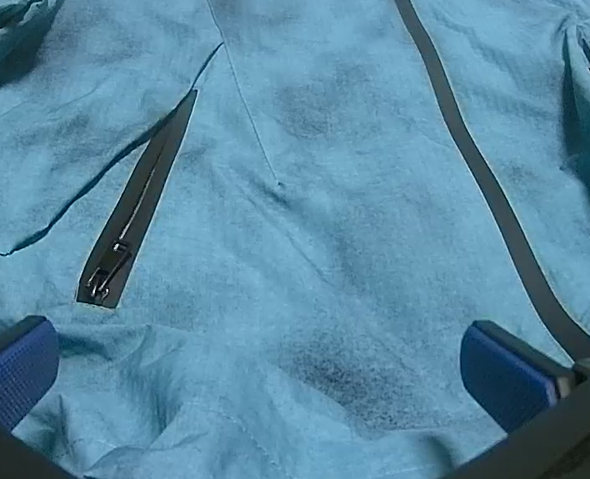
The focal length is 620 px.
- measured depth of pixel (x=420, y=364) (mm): 261
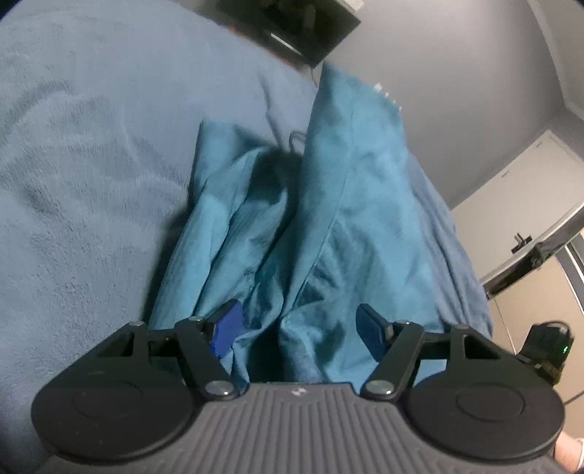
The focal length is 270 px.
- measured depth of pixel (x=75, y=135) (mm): 155
